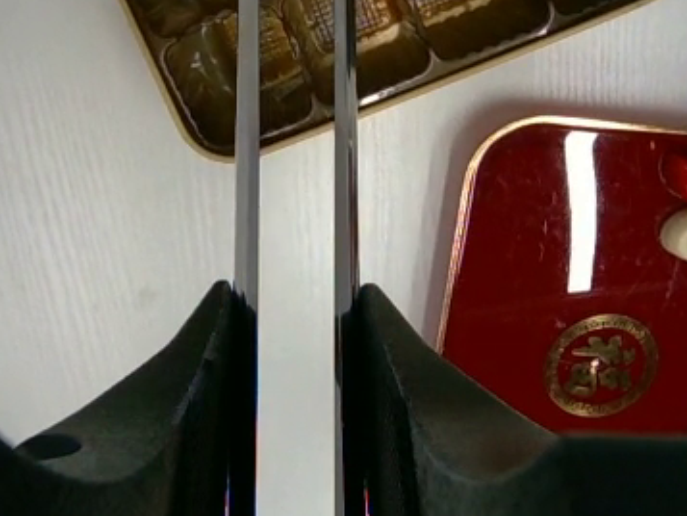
how far apart the red tray at (620, 303) and the spot at (628, 380)
(a) 2cm
(b) 16cm
(c) 8cm
(d) 4cm
Answer: d
Compute the depth of the red tray at (620, 303) in camera coordinates.
(a) 17cm
(b) 35cm
Answer: b
Checking: how far is the spot at (114, 247) from the spot at (559, 411)?
(a) 45cm
(b) 22cm
Answer: b
How far is the spot at (628, 380) from me, looking through this camera?
(a) 37cm
(b) 19cm
(c) 5cm
(d) 10cm
Answer: a
Find how much deeper the spot at (114, 247) is than the spot at (151, 422) in this image.
(a) 25cm
(b) 12cm
Answer: a
Give the depth of the spot at (206, 262) relative to the camera.
(a) 15cm
(b) 7cm
(c) 33cm
(d) 3cm
Answer: c
